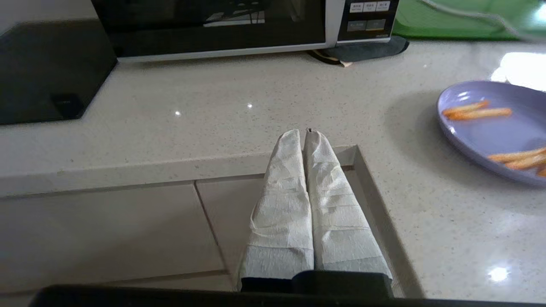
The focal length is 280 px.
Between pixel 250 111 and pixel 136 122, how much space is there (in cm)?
16.8

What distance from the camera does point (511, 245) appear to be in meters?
0.254

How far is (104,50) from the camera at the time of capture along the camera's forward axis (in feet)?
1.880

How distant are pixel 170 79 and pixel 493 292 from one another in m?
0.513

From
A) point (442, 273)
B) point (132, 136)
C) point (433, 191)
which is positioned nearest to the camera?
point (442, 273)

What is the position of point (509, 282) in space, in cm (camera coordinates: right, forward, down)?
(20.1, 23.2, 11.0)

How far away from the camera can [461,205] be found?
0.286 m

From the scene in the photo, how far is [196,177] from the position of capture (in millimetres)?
361

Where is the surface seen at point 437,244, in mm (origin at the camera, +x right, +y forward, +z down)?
(154, 258, 86)

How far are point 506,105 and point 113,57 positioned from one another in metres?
0.687

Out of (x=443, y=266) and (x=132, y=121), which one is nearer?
(x=443, y=266)

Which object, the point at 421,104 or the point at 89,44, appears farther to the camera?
the point at 89,44

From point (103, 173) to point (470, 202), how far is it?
42.7 centimetres

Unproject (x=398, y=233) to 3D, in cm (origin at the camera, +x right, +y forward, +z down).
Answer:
(12.1, 26.7, 7.8)

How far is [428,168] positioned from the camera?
321 mm

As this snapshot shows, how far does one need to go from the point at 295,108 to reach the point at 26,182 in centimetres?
36.7

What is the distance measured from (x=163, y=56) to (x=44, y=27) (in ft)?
1.463

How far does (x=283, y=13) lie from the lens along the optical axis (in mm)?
442

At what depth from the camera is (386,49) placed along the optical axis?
49.8cm

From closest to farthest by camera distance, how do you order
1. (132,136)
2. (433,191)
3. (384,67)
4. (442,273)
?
(442,273) < (433,191) < (132,136) < (384,67)

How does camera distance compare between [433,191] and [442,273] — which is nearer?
[442,273]

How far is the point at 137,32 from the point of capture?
44.8 centimetres

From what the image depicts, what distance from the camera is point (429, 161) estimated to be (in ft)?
1.077
